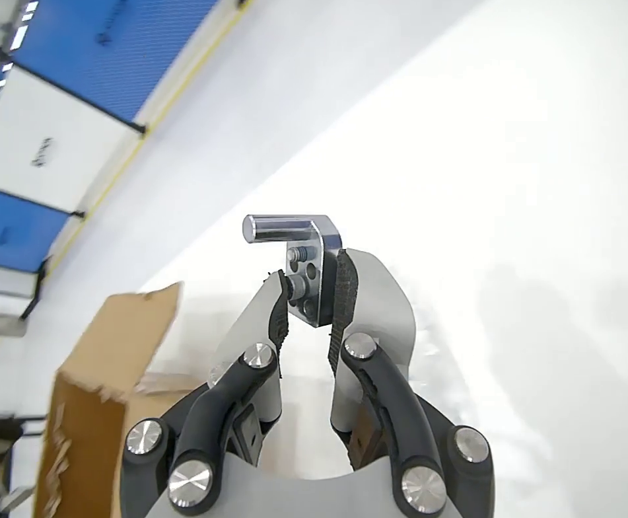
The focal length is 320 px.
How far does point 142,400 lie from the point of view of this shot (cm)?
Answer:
The camera is 27.4 cm from point 142,400.
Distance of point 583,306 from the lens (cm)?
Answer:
About 22.4 cm from the camera.
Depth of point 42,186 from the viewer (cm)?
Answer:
Approximately 316.8 cm.
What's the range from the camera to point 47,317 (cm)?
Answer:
322.6 cm or so.
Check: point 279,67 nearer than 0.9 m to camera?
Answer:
no
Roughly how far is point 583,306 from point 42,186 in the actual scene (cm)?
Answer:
It comes to 425.0 cm.
